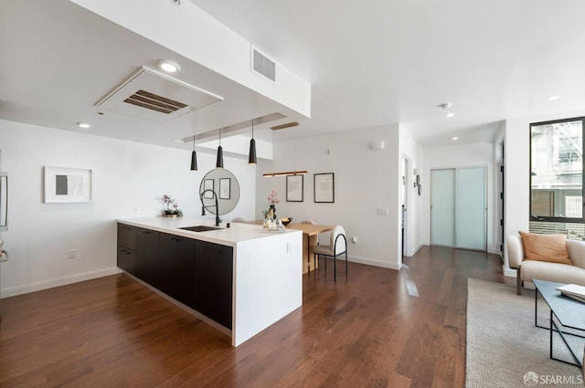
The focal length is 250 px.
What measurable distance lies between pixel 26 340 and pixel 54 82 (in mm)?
2282

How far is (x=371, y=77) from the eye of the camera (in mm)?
2686

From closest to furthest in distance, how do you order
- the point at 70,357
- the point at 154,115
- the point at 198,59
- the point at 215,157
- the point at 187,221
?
1. the point at 198,59
2. the point at 70,357
3. the point at 154,115
4. the point at 187,221
5. the point at 215,157

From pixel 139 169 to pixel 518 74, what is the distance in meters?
5.41

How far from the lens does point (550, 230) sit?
3791mm

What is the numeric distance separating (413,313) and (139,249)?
11.9ft

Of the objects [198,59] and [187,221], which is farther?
[187,221]

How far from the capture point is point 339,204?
508 centimetres

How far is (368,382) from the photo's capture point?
174cm

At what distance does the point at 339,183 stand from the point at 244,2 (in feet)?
12.5

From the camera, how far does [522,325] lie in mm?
2490

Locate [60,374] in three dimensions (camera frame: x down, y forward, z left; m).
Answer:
(1.32, 1.83, 1.69)

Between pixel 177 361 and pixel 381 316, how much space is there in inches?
79.2

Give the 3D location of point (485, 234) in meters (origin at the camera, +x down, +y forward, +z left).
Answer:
(0.95, 5.89, -4.55)

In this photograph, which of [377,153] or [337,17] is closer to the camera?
[337,17]

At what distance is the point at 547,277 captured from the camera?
2984 mm

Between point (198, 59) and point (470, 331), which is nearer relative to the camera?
point (198, 59)

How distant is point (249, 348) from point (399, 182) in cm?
359

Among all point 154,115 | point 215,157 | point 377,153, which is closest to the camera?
point 154,115

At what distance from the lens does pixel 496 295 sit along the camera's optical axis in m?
3.27

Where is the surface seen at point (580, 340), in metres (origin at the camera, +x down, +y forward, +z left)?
(1.27, 2.17, -2.50)

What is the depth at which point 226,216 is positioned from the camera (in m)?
5.97

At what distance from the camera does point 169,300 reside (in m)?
3.06
